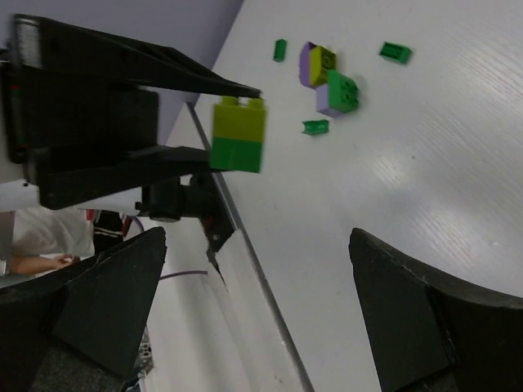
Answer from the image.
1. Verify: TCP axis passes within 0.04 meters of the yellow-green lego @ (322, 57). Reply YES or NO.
NO
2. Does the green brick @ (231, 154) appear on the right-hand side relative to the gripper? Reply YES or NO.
NO
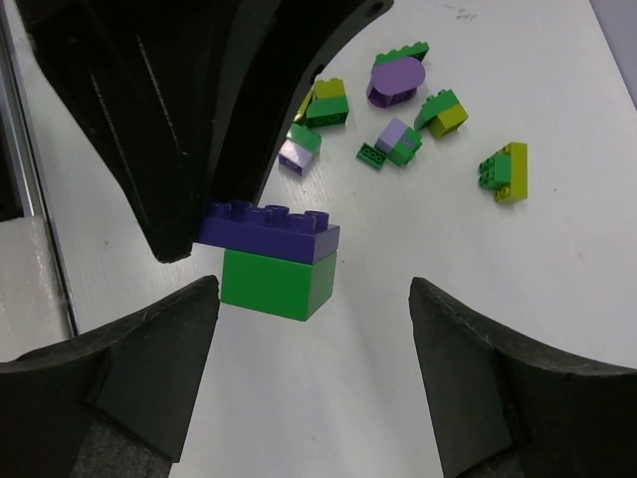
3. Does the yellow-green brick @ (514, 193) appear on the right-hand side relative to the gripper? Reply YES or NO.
YES
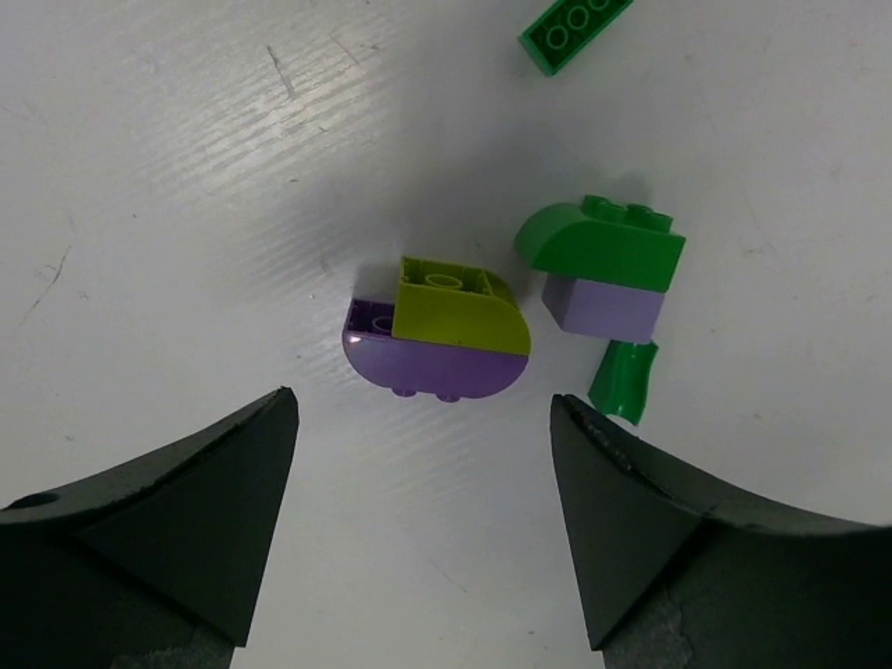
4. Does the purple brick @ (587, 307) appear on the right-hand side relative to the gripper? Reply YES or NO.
YES
